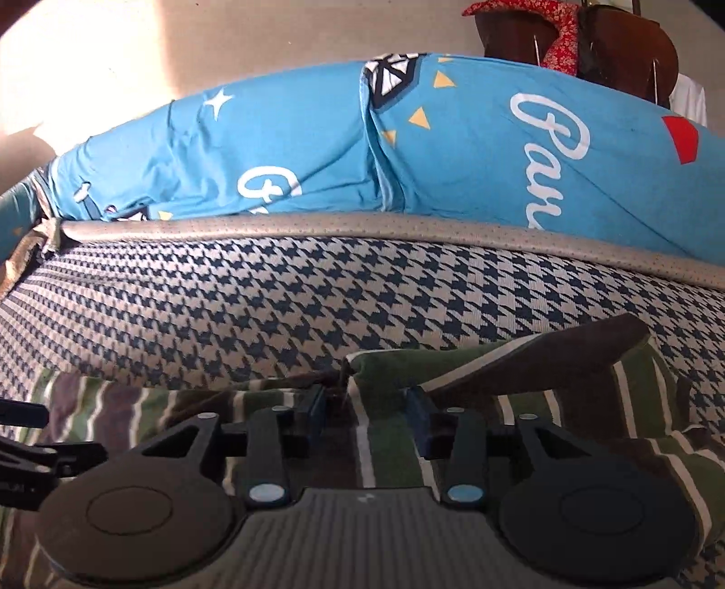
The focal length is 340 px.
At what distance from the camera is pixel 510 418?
0.151 metres

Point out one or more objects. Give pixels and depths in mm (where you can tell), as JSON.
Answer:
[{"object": "garment", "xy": [498, 362], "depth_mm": 170}, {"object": "beige wall", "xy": [181, 45]}]

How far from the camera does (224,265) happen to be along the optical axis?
0.303 m

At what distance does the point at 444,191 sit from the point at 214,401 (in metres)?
0.263

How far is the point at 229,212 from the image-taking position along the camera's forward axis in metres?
0.358

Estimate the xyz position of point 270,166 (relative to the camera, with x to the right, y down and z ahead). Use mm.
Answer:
(-103, -159, 332)

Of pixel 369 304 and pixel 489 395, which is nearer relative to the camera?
pixel 489 395

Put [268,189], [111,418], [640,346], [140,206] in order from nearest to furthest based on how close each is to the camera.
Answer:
1. [640,346]
2. [111,418]
3. [268,189]
4. [140,206]

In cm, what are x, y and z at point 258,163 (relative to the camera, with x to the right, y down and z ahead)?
(-11.9, -16.5, 33.5)

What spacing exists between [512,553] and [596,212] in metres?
0.335

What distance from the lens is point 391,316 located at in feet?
0.763

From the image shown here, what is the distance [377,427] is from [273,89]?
350mm

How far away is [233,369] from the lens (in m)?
0.212

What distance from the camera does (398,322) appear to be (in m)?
0.228

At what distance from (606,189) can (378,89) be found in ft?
0.797

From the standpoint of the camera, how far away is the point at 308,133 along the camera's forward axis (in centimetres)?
30.9

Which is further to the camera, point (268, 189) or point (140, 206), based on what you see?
point (140, 206)

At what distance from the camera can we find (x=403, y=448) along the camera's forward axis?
0.148 metres
